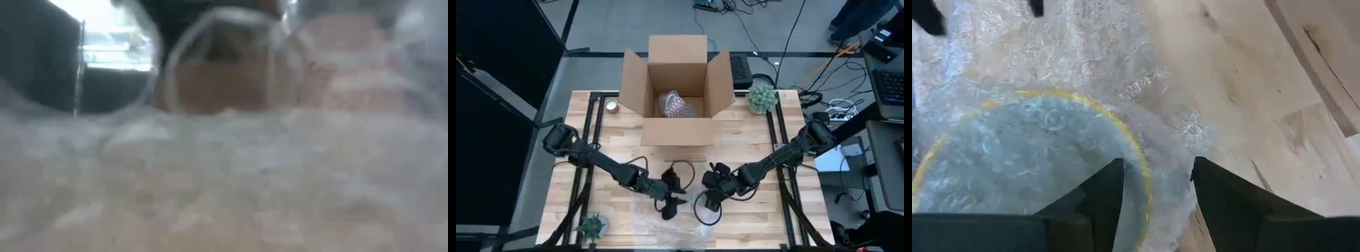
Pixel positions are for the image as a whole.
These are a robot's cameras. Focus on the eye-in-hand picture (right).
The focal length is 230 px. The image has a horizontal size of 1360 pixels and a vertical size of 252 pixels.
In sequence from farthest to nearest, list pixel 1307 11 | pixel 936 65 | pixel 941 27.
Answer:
pixel 936 65 → pixel 1307 11 → pixel 941 27

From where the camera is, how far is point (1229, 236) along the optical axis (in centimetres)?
7.3

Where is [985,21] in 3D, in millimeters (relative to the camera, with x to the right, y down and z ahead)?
(-167, -118, 250)

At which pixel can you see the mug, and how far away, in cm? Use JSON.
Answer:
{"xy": [1024, 168], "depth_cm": 11.7}

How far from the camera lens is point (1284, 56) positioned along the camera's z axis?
19.0 cm

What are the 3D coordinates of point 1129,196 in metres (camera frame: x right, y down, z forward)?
(-0.003, 0.034, 0.112)

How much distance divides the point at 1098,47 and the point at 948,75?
16.8cm

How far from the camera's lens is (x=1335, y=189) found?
16.3 cm

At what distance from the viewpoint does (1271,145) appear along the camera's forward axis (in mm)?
177

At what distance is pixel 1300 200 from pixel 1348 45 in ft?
0.434

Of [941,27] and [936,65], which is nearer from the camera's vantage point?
[941,27]

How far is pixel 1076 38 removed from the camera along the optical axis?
0.747 ft

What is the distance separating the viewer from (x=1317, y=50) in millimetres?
186

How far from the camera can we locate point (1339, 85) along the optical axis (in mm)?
178

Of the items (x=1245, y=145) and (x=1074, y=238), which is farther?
(x=1245, y=145)

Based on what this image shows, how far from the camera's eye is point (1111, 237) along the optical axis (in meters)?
0.079

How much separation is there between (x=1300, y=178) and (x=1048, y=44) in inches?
10.02

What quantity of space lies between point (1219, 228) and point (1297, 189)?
0.126 metres
